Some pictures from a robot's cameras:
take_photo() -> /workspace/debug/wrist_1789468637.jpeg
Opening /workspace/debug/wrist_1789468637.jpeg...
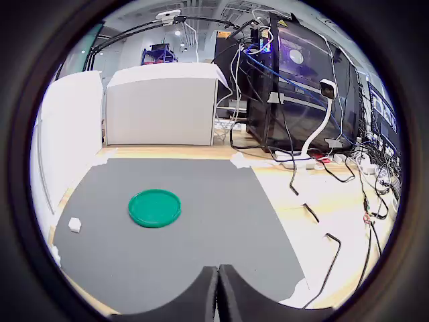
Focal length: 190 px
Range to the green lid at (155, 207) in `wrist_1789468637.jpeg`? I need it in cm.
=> About 27.0 cm.
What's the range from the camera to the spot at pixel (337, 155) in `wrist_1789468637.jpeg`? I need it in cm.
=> Approximately 52.6 cm.
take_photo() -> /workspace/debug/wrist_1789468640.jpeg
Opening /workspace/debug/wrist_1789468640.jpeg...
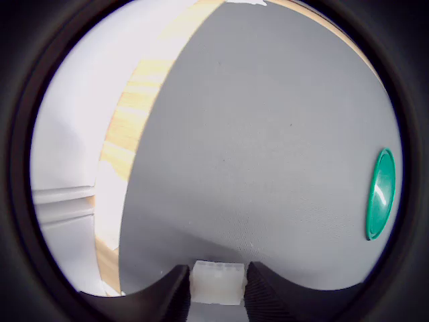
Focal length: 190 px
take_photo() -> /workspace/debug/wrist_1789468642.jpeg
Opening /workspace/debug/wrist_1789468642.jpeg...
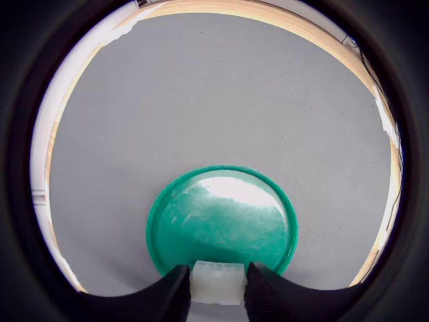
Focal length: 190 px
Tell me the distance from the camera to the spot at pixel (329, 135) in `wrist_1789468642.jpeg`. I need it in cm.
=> The depth is 10.3 cm.
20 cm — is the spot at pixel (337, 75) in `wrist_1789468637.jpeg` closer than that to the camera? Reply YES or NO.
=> NO.
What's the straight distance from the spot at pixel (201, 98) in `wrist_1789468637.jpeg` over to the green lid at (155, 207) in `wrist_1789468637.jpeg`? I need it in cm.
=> They're about 31.5 cm apart.
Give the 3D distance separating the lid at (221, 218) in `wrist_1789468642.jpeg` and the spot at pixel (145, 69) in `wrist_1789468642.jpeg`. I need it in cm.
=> It comes to 11.7 cm.
